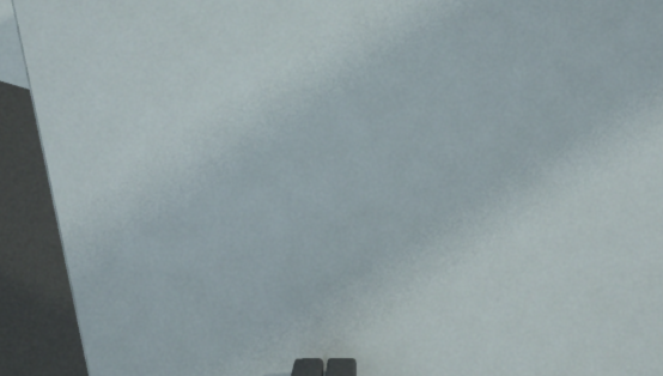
What distance separates point (419,60) from the camera?
Answer:
Point (419,60) sits 16.3 centimeters from the camera.
distance from camera to point (481,102)?
Answer:
From where the picture was taken, point (481,102) is about 16.1 centimeters away.
What is the distance between the camera and point (339,177)?
Answer:
The camera is separated from point (339,177) by 16.5 centimeters.
Now find how far point (269,155) is from point (481,102).
Answer:
A string stretched from point (481,102) to point (269,155) would measure 6.4 centimeters.
what depth is point (468,260) at
Answer:
The z-distance from the camera to point (468,260) is 16.0 centimeters.
What's the distance from my viewpoint to point (269,155)?
Answer:
The distance from the camera to point (269,155) is 16.7 centimeters.
How far do you reckon point (419,60) is from point (315,322)?
Answer:
The real-world distance between point (419,60) and point (315,322) is approximately 8.3 centimeters.
Please compute the straight-line distance between point (287,179) and point (468,260).
Answer:
The vector from point (287,179) to point (468,260) has a length of 5.8 centimeters.
